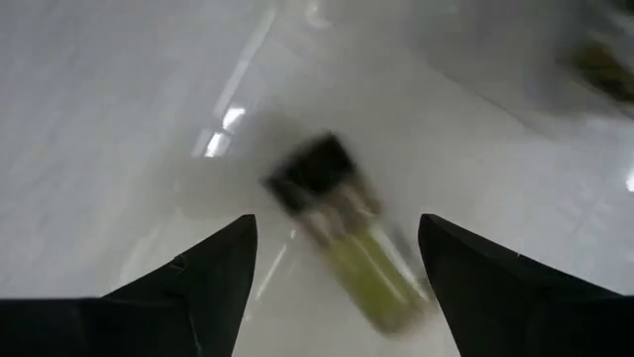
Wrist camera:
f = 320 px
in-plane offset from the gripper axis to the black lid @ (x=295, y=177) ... left 2.0 cm, then up 0.2 cm
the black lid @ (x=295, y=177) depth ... 15.4 cm
